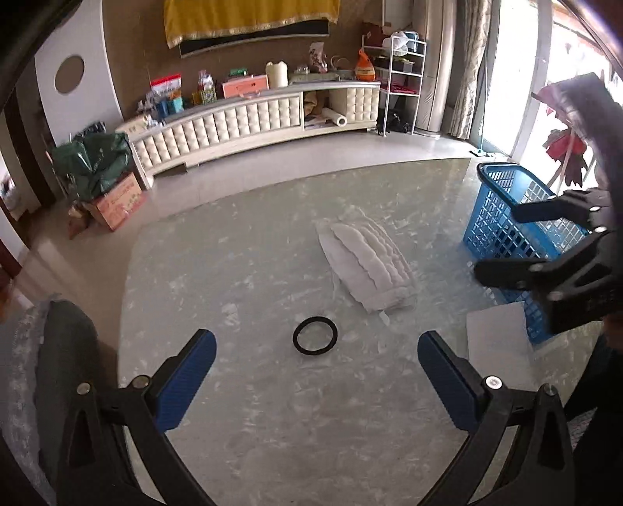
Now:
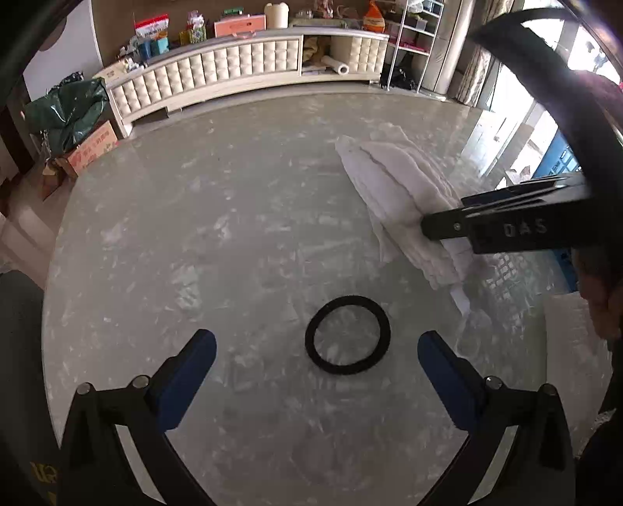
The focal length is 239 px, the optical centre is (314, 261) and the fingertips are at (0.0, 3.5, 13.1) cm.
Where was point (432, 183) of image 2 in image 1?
[372, 251]
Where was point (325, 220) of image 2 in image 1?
[307, 276]
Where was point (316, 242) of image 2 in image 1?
[300, 290]
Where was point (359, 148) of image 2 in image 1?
[329, 229]
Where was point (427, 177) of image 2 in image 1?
[370, 247]
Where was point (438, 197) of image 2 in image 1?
[374, 257]
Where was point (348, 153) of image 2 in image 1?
[322, 232]
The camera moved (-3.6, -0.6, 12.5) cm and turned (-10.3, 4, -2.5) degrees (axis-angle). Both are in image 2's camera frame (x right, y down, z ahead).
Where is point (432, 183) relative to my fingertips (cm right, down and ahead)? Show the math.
Same point in image 1: (372, 251)
Lens distortion: too large to triangulate
Depth by eye ≈ 16.2 cm
Right of the camera ≈ 9.1 cm
Down from the camera ≈ -6.0 cm
From the fingertips = (right, down, depth) - fingertips = (9.1, -6.0, 16.2) - (0.0, 3.5, 13.1) = (9.1, -9.5, 3.1) cm
If I closed now, would that point be between the fingertips? no
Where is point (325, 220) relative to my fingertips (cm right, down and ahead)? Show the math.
Same point in image 1: (307, 276)
Lens distortion: small
With the camera's turn undone = (307, 276) rotated by (10.3, -4, 2.5) degrees = (290, 232)
Shift in x = 290 - 325 = -35 px
Pixels from centre = 290 - 314 = -24 px
Depth = (focal length * move right - pixels from centre * move ahead) / shift = (239 * (-3.6) - (-24) * 12.5) / (-35) = (-860.4 - (-300)) / (-35) = -560.4 / (-35) = 16.0 cm
Right of the camera = (x - centre x) * depth / focal length = (325 - 314) * 16.0 / 239 = 0.7 cm
Down from the camera = (y - centre y) * depth / focal length = (220 - 261) * 16.0 / 239 = -2.7 cm
From the fingertips = (right, down, depth) - fingertips = (0.7, -2.7, 16.0) - (0.0, 3.5, 13.1) = (0.7, -6.2, 2.9) cm
If I closed now, would that point be between the fingertips? no
